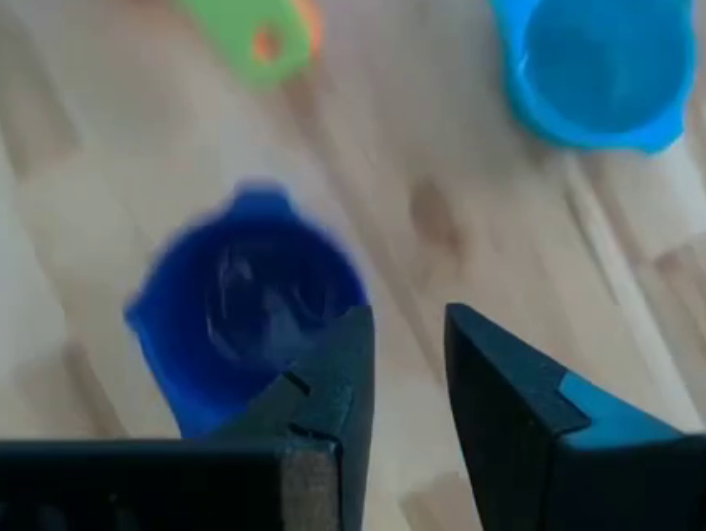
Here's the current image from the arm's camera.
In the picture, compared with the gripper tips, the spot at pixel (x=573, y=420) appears lower.
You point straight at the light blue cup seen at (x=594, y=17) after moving 7.6 centimetres right and 6.1 centimetres up.
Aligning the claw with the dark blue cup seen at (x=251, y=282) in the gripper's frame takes 5.4 centimetres left and 3.4 centimetres down.
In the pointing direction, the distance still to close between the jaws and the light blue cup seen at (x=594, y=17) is 12.2 centimetres.
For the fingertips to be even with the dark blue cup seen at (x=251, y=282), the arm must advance 8.9 centimetres.
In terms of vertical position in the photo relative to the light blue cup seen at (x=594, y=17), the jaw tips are further down.
